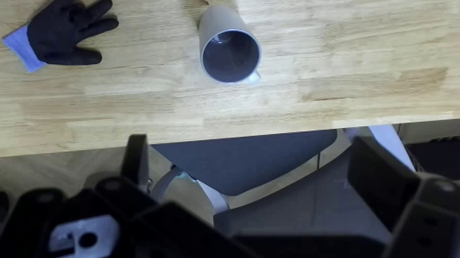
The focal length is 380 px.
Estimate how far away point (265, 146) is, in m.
1.053
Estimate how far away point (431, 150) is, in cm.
161.2
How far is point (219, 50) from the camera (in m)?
0.623
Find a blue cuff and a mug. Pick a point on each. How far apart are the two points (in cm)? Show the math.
Blue cuff: pixel (25, 48), depth ≈ 63.3 cm
Mug: pixel (214, 22), depth ≈ 54.8 cm
Gap in the image plane ≈ 31.0 cm
Depth gap = 63.3 - 54.8 = 8.5 cm
Total distance = √(gap in the image plane² + depth gap²) = √(31.0² + 8.5²) = 32.1 cm
